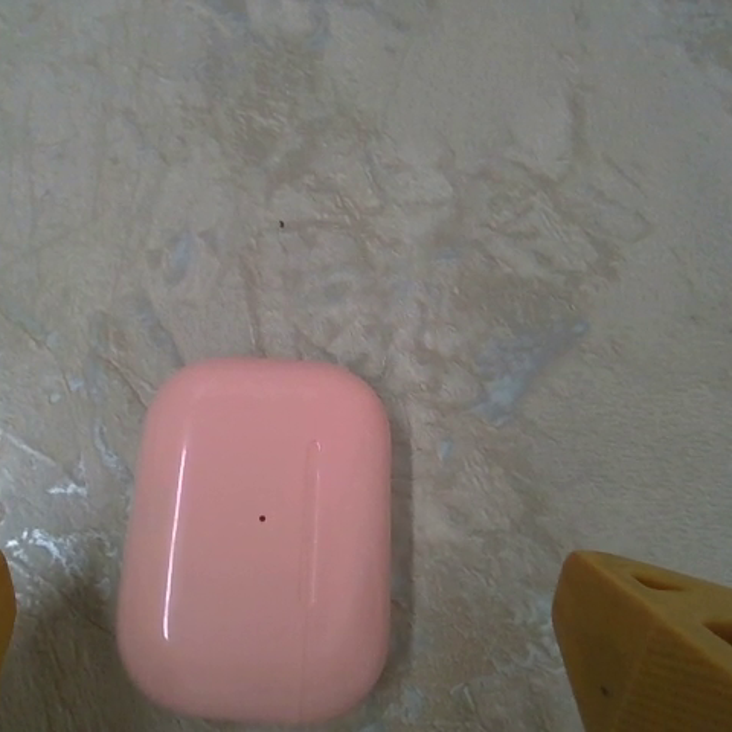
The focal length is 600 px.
Query: fingers -> the charging case seen at (260, 534): lateral, vertical, depth? Measure in inches.
Result: left 0.1 in, then up 0.2 in, then forward 0.2 in
